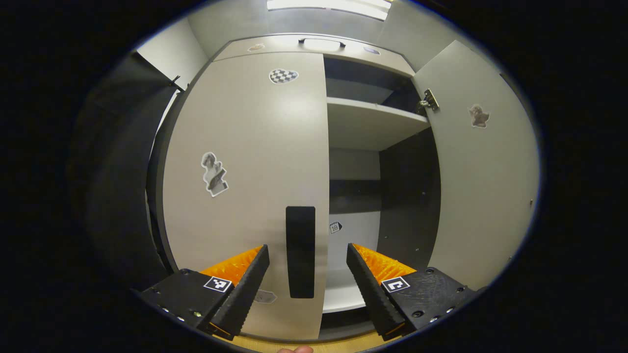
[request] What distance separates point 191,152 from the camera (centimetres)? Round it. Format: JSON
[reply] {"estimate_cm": 16}
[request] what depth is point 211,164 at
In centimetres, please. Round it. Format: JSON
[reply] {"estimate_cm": 16}
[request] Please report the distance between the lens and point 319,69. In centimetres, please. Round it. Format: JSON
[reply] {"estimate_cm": 21}
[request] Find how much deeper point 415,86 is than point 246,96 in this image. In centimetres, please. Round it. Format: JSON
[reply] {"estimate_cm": 6}
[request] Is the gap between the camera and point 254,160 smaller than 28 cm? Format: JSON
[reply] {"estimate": true}
